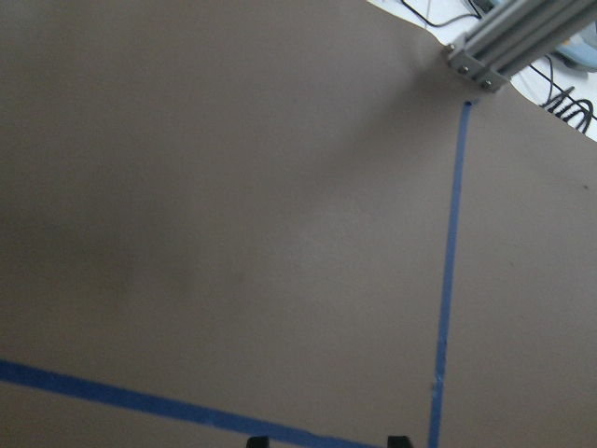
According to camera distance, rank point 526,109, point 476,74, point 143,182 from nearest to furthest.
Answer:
point 143,182 < point 476,74 < point 526,109

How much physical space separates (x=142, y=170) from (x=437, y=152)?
10.44 inches

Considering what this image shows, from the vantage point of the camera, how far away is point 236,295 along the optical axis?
0.284 meters

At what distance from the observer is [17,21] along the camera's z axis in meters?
0.278

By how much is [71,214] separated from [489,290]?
1.094ft

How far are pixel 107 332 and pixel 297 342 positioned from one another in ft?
0.388

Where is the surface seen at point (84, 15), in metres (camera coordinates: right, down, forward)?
(-0.149, -0.146, 0.299)

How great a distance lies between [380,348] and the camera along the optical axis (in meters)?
0.318

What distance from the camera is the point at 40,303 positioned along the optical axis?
23.6cm

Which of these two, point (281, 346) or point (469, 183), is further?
point (469, 183)

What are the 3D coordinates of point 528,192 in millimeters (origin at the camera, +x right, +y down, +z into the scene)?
(238, -35, 449)

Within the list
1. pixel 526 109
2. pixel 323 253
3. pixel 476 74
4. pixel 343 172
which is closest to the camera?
pixel 323 253

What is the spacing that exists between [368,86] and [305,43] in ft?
0.224

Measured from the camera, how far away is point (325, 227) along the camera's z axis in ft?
1.082

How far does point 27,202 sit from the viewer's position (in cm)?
24.9

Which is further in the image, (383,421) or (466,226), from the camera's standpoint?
(466,226)

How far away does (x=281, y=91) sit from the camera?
35.1cm

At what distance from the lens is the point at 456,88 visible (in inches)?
17.64

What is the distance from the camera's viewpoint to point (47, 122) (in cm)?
26.7

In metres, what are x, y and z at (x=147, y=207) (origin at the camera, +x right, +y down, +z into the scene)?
(-0.096, -0.012, 0.277)

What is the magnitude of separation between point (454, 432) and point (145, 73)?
344 millimetres

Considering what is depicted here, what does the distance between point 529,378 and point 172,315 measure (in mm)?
303

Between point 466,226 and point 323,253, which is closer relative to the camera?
point 323,253
